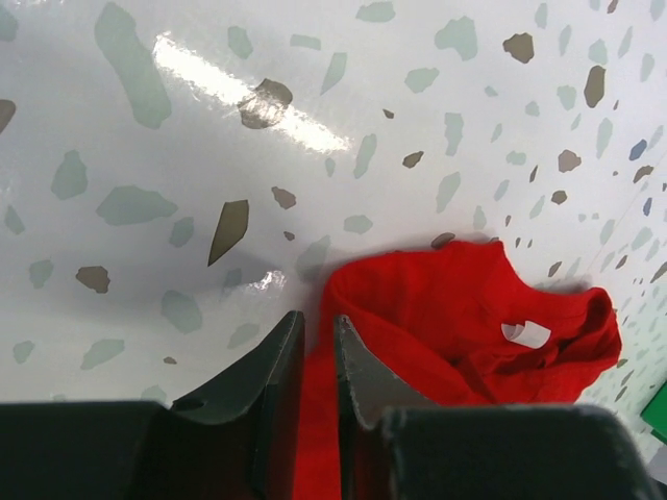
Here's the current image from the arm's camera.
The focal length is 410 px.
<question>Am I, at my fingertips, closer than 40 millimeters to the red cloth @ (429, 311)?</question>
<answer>No</answer>
